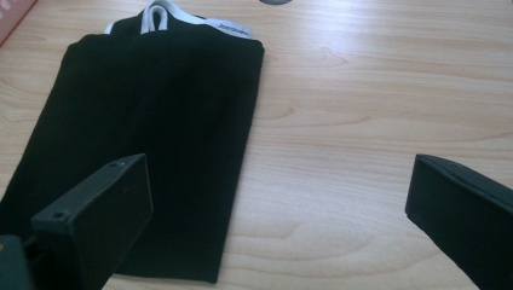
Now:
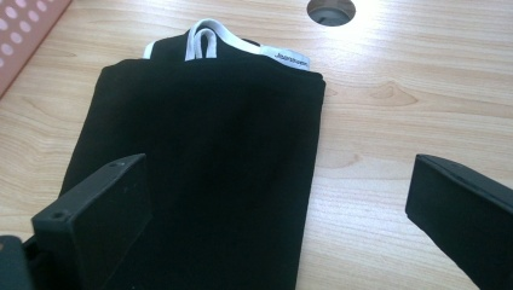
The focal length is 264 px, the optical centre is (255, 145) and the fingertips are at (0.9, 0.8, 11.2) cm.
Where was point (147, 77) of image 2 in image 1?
[106, 49]
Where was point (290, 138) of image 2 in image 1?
[231, 94]
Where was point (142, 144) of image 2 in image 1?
[100, 105]
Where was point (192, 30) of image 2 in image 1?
[146, 8]
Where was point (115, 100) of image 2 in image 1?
[78, 71]
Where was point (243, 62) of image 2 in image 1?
[189, 31]
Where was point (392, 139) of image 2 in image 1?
[323, 94]
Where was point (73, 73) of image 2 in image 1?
[42, 53]
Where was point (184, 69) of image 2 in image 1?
[138, 40]
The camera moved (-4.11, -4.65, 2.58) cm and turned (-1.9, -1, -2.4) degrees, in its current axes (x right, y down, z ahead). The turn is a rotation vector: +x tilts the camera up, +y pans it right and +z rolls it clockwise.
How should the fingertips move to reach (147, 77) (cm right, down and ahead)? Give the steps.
Same point in image 1: (106, 49)
Lens distortion: small
With the camera's turn undone = (106, 49) rotated by (1.9, 1, 2.4) degrees = (114, 34)
Disparity in y = 34 - 77 = -43 px
Pixels from centre = 34 - 145 = -111 px
Depth = (focal length * move down - pixels from centre * move ahead) / disparity = (264 * (-4.65) - (-111) * 2.58) / (-43) = (-1227.6 - (-286.38)) / (-43) = -941.22 / (-43) = 21.9 cm
Right of the camera = (x - centre x) * depth / focal length = (147 - 255) * 21.9 / 264 = -9.0 cm
Down from the camera = (y - centre y) * depth / focal length = (77 - 145) * 21.9 / 264 = -5.6 cm
From the fingertips = (right, down, depth) - fingertips = (-9.0, -5.6, 21.9) - (0.9, 0.8, 11.2) = (-9.9, -6.4, 10.7) cm
Is that point where the fingertips would close? no
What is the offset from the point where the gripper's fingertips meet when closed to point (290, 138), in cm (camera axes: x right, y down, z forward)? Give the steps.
Same point in image 1: (231, 94)
Lens distortion: small
With the camera's turn undone = (231, 94) rotated by (1.9, 1, 2.4) degrees = (238, 84)
Disparity in y = 84 - 138 = -54 px
Pixels from centre = 84 - 145 = -61 px
Depth = (focal length * move down - pixels from centre * move ahead) / disparity = (264 * (-4.65) - (-61) * 2.58) / (-54) = (-1227.6 - (-157.38)) / (-54) = -1070.22 / (-54) = 19.8 cm
Right of the camera = (x - centre x) * depth / focal length = (290 - 255) * 19.8 / 264 = 2.6 cm
Down from the camera = (y - centre y) * depth / focal length = (138 - 145) * 19.8 / 264 = -0.5 cm
From the fingertips = (right, down, depth) - fingertips = (2.6, -0.5, 19.8) - (0.9, 0.8, 11.2) = (1.7, -1.3, 8.6) cm
Is that point where the fingertips would close? no
